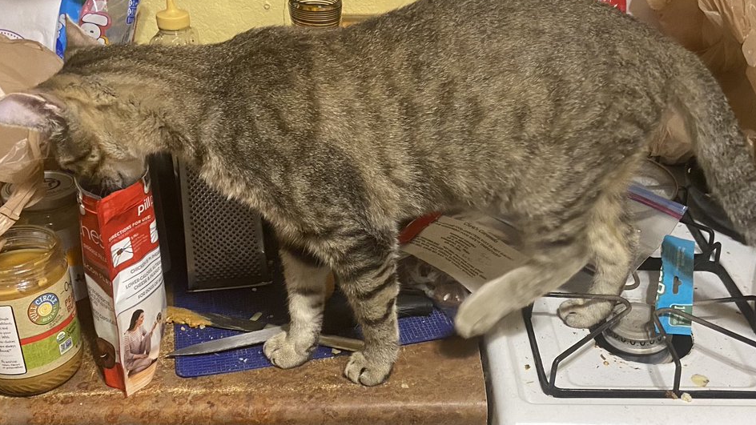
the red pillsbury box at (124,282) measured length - 150 millimetres
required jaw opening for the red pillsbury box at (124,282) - 56 millimetres
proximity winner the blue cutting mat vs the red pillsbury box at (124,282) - The red pillsbury box
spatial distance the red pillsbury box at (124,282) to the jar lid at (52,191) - 121 millimetres
